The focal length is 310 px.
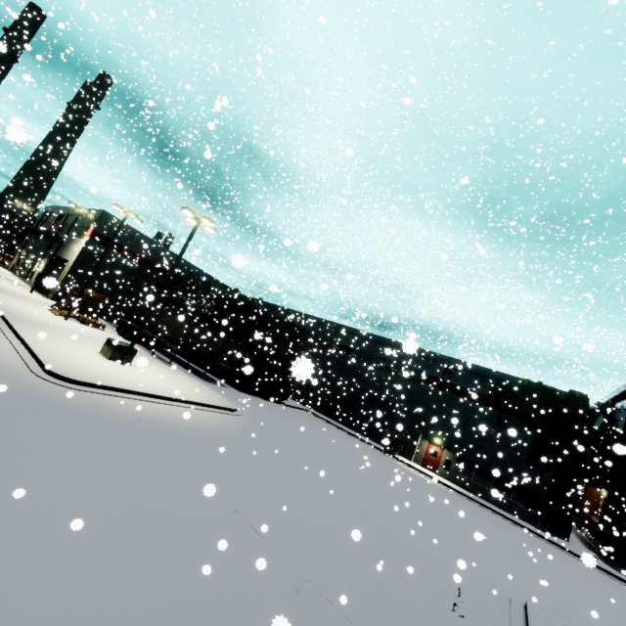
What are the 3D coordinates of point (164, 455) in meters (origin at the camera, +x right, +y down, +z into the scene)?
(-4.69, 4.50, 9.90)

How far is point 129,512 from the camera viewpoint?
6.63 m

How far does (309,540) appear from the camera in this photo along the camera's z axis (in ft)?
28.3

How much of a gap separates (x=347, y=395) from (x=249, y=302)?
22.5m

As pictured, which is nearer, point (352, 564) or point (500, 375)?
point (352, 564)

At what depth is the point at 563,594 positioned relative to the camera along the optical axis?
13.2m

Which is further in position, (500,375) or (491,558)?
(500,375)

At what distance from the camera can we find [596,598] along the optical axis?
1451 centimetres

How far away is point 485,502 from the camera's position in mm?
25594

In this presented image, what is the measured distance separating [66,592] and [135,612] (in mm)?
1011

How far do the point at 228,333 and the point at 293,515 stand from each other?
26033mm

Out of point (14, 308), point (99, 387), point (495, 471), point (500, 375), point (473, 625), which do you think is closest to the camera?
point (495, 471)

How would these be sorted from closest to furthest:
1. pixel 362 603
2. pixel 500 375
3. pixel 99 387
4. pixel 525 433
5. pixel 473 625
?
pixel 362 603 → pixel 473 625 → pixel 99 387 → pixel 525 433 → pixel 500 375

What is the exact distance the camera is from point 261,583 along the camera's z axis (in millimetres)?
6262

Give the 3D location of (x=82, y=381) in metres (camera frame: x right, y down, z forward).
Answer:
(-9.18, 2.75, 12.48)

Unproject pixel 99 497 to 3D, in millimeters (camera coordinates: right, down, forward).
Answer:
(-4556, 3930, 6672)

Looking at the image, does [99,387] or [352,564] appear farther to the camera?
[99,387]

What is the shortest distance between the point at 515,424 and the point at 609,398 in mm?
19433

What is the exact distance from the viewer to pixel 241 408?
2178cm

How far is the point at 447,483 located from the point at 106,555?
27.6 meters

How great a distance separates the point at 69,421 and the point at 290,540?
7336mm

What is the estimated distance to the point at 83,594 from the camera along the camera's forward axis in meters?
4.52

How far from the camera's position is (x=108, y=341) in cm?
1850
